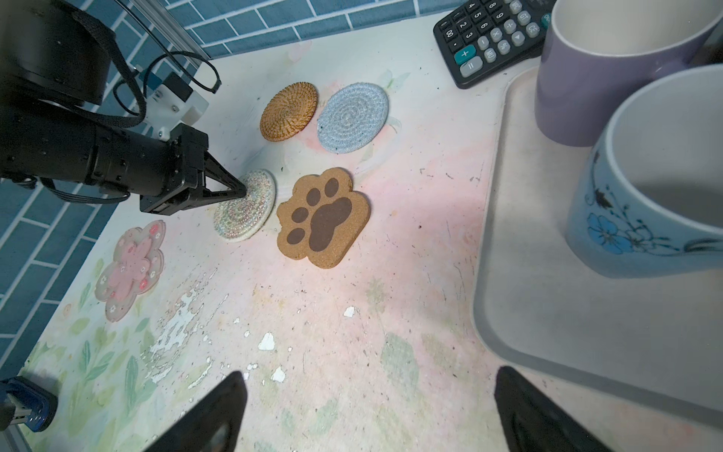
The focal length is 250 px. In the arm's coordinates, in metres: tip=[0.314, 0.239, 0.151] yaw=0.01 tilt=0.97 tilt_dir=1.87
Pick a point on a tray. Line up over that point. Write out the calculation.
Tray: at (629, 338)
Where the gripper would land: (429, 372)
Gap right in the picture ≈ 0.137 m
Gap up in the picture ≈ 0.020 m
Picture right, in the arm's axes = (cos(yaw), sin(yaw)) = (cos(0.01), sin(0.01)) = (1.000, 0.010)
Picture up, in the arm's axes = (-sin(yaw), cos(yaw)) = (-0.010, 1.000)
Move = gap right × picture right + gap up × picture up = 0.137 × (1.000, 0.010) + 0.020 × (-0.010, 1.000) = (0.137, 0.021) m
Goal = tip + move = (0.314, 0.239) + (0.137, 0.021) = (0.451, 0.260) m
Distance to move = √(0.137² + 0.021²) = 0.139 m
Lined up before moving (within 0.02 m)? 0.139 ≥ 0.02, so no
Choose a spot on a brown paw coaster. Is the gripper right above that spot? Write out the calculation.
Brown paw coaster: at (325, 214)
Where the gripper would land: (429, 372)
Gap right in the picture ≈ -0.104 m
Gap up in the picture ≈ 0.158 m
Picture right, in the arm's axes = (cos(yaw), sin(yaw)) = (cos(0.01), sin(0.01)) = (1.000, 0.010)
Picture up, in the arm's axes = (-sin(yaw), cos(yaw)) = (-0.010, 1.000)
Move = gap right × picture right + gap up × picture up = -0.104 × (1.000, 0.010) + 0.158 × (-0.010, 1.000) = (-0.106, 0.157) m
Goal = tip + move = (0.314, 0.239) + (-0.106, 0.157) = (0.208, 0.396) m
Distance to move = √((-0.106)² + 0.157²) = 0.189 m
Lined up (within 0.02 m)? 0.189 ≥ 0.02, so no
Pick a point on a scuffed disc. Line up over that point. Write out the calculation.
Scuffed disc: at (239, 217)
Where the gripper would land: (429, 372)
Gap right in the picture ≈ -0.244 m
Gap up in the picture ≈ 0.183 m
Picture right, in the arm's axes = (cos(yaw), sin(yaw)) = (cos(0.01), sin(0.01)) = (1.000, 0.010)
Picture up, in the arm's axes = (-sin(yaw), cos(yaw)) = (-0.010, 1.000)
Move = gap right × picture right + gap up × picture up = -0.244 × (1.000, 0.010) + 0.183 × (-0.010, 1.000) = (-0.246, 0.181) m
Goal = tip + move = (0.314, 0.239) + (-0.246, 0.181) = (0.068, 0.420) m
Distance to move = √((-0.246)² + 0.181²) = 0.305 m
Lined up before moving (within 0.02 m)? 0.305 ≥ 0.02, so no
